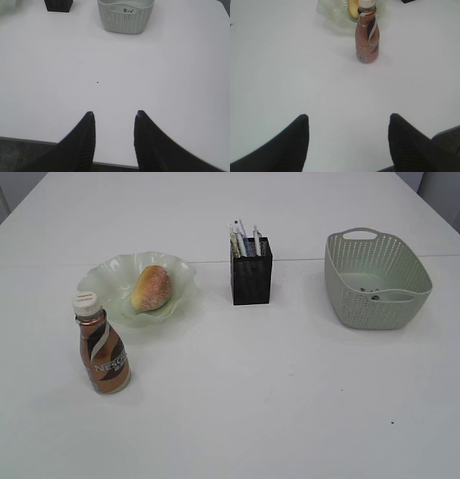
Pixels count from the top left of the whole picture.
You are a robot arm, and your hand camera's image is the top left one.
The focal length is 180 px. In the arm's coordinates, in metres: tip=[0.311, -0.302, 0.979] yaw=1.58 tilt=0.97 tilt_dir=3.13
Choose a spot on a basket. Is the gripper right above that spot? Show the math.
Basket: at (125, 20)
Going straight down, the gripper lands at: (109, 159)
Error right in the image ≈ 0.043 m
Error up in the image ≈ 0.337 m
Image right, in the arm's axes = (cos(yaw), sin(yaw)) = (cos(1.58), sin(1.58)) = (-0.009, 1.000)
Image up, in the arm's axes = (-sin(yaw), cos(yaw)) = (-1.000, -0.009)
Move = error right × image right + error up × image up = 0.043 × (-0.009, 1.000) + 0.337 × (-1.000, -0.009) = (-0.337, 0.040) m
New position = tip + move = (0.311, -0.302) + (-0.337, 0.040) = (-0.026, -0.262) m
Distance to move = √((-0.337)² + 0.040²) = 0.339 m
Lined up (within 0.02 m)? 0.339 ≥ 0.02, so no
